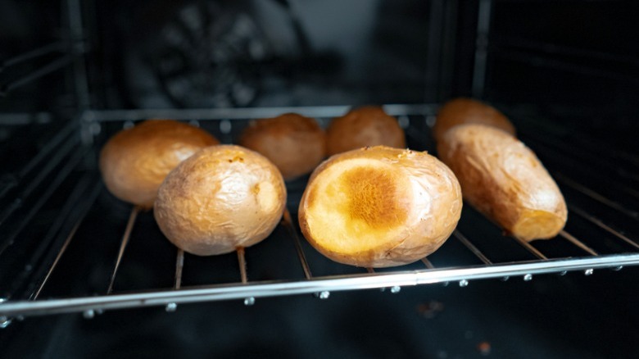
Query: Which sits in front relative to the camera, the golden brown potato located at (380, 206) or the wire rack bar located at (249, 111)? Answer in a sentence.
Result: Of the golden brown potato located at (380, 206) and the wire rack bar located at (249, 111), the camera is closer to the golden brown potato.
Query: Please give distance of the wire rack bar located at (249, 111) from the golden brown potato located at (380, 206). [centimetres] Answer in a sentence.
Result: The Euclidean distance from the wire rack bar located at (249, 111) to the golden brown potato located at (380, 206) measures 35.0 cm.
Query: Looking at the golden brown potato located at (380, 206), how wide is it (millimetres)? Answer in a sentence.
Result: Measured across, the golden brown potato located at (380, 206) comes to 78 mm.
